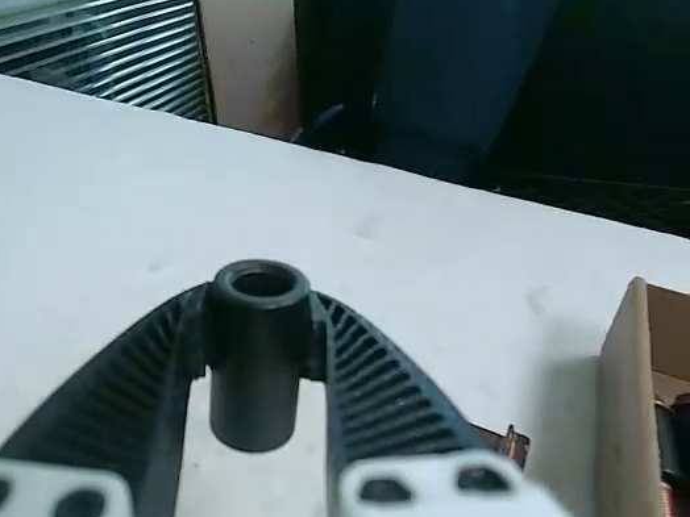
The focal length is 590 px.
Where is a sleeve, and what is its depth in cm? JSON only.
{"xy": [258, 366], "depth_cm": 12.1}
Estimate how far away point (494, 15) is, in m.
0.45
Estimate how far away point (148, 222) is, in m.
0.39
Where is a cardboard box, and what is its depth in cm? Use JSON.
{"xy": [639, 418], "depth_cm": 21.4}
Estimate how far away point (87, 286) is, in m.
0.33
